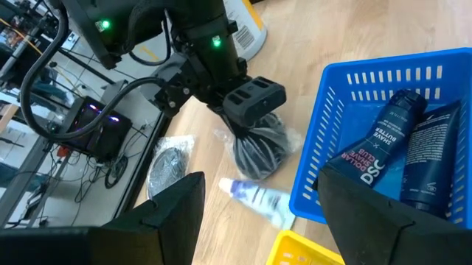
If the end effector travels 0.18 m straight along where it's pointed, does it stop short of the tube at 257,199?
no
